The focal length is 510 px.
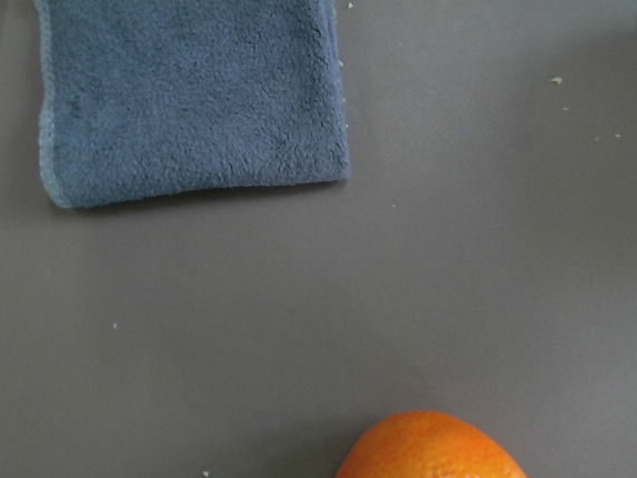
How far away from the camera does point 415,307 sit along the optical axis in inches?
8.38

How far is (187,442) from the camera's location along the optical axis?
20.6 centimetres

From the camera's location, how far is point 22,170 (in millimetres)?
224

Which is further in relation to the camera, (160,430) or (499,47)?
(499,47)

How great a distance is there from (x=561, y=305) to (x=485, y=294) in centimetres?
3.2

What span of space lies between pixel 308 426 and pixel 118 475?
7.7 cm

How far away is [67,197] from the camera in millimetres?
210

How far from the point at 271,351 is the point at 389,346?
4.8cm

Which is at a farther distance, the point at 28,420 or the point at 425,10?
the point at 425,10

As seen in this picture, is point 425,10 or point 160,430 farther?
point 425,10

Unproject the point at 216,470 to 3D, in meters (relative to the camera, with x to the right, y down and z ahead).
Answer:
(-0.040, 0.091, 0.204)

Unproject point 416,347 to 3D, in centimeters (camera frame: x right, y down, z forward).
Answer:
(4.0, 4.4, 21.0)

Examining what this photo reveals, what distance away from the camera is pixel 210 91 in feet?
0.710

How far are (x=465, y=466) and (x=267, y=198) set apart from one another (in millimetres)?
127

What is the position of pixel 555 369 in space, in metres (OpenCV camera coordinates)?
(0.097, 0.053, 0.208)

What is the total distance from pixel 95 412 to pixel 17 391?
0.033 metres

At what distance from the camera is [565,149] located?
22.2cm

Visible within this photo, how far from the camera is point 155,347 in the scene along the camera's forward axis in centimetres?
21.2

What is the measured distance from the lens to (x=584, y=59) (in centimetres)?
22.8

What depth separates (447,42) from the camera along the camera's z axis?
23.0 centimetres

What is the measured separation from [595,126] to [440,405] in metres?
0.139
